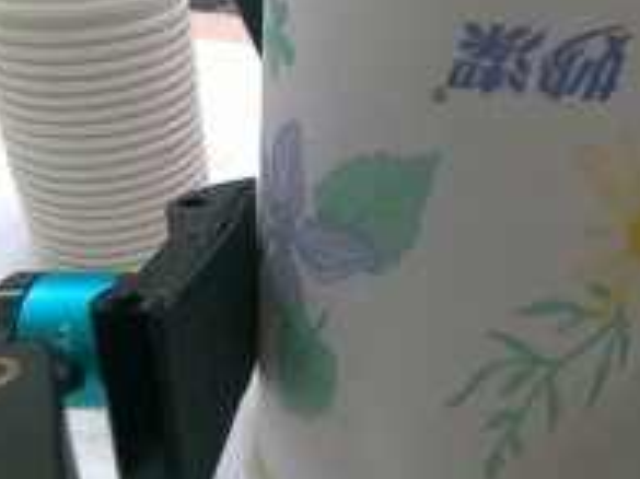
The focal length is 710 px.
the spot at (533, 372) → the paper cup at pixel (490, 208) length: 2 cm
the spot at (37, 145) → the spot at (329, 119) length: 21 cm
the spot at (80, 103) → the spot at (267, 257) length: 18 cm
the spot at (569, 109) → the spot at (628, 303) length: 2 cm
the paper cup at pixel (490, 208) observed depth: 7 cm
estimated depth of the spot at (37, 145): 26 cm
